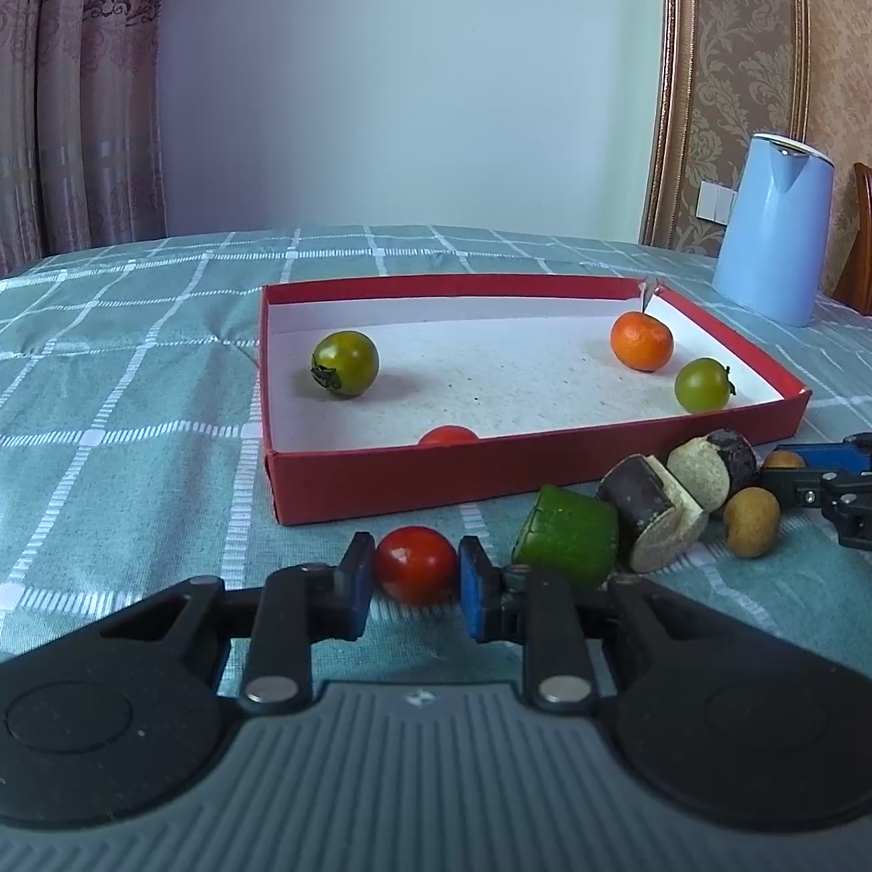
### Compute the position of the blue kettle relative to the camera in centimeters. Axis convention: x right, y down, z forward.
(42.4, -19.9, 47.3)

